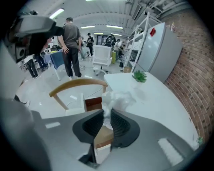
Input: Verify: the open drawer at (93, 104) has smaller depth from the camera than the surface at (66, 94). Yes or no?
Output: yes
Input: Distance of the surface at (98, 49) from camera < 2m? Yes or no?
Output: yes
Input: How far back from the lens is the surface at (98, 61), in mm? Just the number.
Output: 1256
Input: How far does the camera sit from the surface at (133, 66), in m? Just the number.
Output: 1.107
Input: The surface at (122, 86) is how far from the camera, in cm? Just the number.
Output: 23.1
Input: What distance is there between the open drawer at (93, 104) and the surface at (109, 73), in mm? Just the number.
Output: 1468
